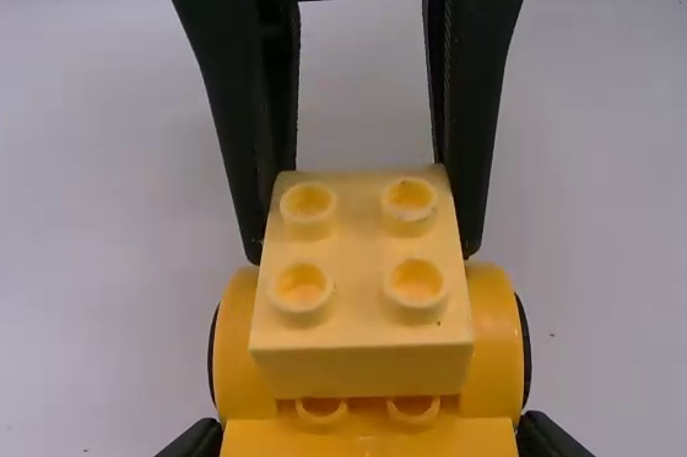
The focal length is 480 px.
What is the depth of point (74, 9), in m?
0.283
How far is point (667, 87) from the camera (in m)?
0.193
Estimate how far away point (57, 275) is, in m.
0.142
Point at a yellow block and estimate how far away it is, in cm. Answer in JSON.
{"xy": [363, 314], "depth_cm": 7.1}
